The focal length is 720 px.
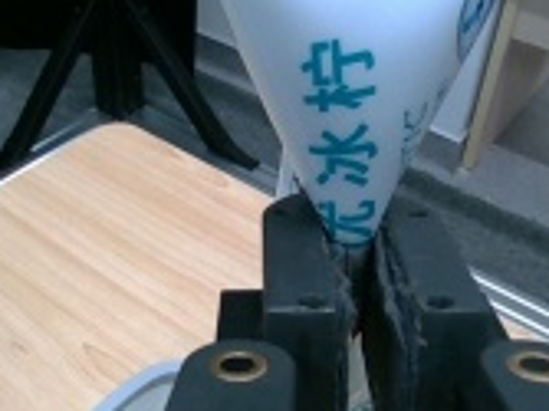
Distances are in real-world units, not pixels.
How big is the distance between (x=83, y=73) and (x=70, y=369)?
4.849 ft

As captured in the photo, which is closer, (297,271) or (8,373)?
(297,271)

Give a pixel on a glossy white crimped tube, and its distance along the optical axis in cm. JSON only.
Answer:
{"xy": [376, 60], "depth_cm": 7.9}

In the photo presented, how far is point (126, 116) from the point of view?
65.06 inches

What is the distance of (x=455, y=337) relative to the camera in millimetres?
77

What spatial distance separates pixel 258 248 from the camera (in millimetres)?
498

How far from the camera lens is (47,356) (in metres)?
0.42

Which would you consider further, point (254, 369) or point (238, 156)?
point (238, 156)

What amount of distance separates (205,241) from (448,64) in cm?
42.3

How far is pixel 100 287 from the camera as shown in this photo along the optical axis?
0.46m

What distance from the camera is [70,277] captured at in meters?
0.47

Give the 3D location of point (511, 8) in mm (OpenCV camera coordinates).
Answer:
(443, -369, 1330)

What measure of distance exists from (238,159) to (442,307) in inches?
56.07

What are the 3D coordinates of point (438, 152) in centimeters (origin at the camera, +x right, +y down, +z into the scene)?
(36.4, -11.6, 157.7)

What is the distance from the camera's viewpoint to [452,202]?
4.876 ft

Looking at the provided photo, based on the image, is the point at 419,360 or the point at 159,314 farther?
the point at 159,314

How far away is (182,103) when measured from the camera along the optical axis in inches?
57.89

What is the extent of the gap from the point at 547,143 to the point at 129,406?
5.135 feet
